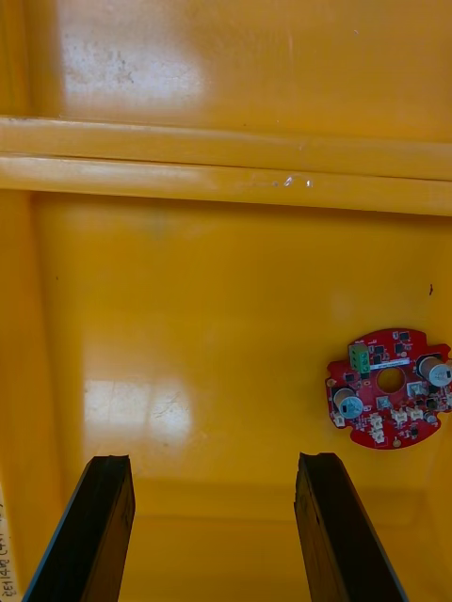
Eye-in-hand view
Tell me the distance between the round red circuit board near x=388, y=388 and the spot at x=146, y=350.
(a) 2.6 inches
(b) 4.2 inches
(c) 11.3 inches
(d) 6.9 inches
(d) 6.9 inches

Checking: how far is the spot at x=268, y=571 from the spot at x=170, y=435?
(a) 2.8 inches
(b) 0.8 inches
(c) 1.5 inches
(d) 5.1 inches
(d) 5.1 inches

Not the pixel distance, the real one: how far is the spot at x=235, y=383 from the spot at x=220, y=340?
(a) 2.6 inches
(b) 1.4 inches
(b) 1.4 inches

In this picture, how far from the camera is the spot at x=268, y=571?
(a) 11.1 inches
(b) 5.8 inches
(a) 11.1 inches

